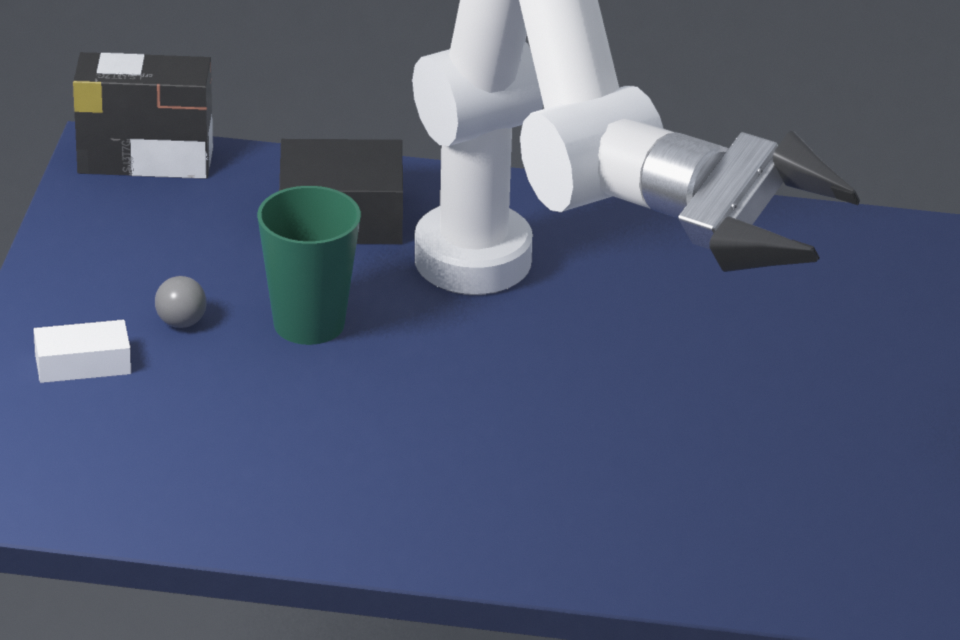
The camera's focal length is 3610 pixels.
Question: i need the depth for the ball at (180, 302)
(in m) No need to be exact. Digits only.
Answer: 3.0

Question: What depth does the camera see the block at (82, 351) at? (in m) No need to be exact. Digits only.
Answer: 2.9

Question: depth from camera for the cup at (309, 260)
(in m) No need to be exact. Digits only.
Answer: 2.9

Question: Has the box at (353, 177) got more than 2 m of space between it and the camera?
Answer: yes

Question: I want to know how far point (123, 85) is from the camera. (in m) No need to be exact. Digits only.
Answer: 3.1

